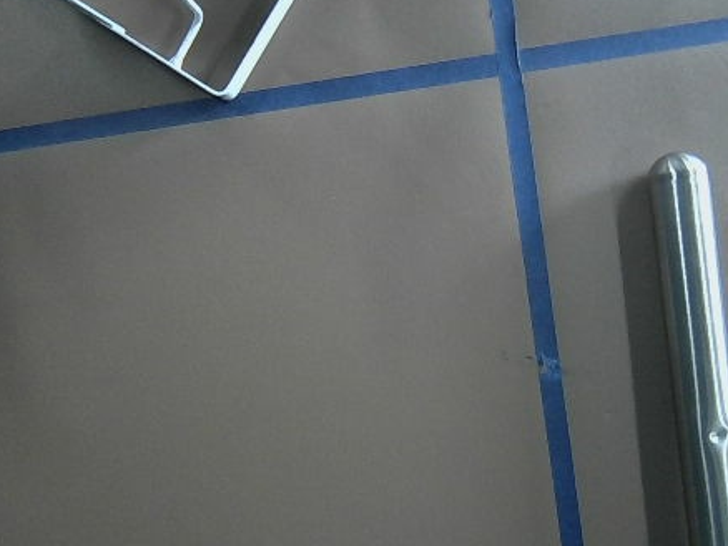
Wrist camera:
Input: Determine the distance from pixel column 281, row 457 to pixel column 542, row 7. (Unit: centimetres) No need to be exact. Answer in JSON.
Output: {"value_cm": 23}
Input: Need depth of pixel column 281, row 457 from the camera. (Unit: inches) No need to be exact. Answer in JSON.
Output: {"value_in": 14}
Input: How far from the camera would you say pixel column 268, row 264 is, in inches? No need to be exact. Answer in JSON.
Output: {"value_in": 14}
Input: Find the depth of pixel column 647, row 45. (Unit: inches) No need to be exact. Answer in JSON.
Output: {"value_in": 13}
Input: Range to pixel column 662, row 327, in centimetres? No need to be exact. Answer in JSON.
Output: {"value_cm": 33}
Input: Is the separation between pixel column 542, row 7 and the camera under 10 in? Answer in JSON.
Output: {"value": false}
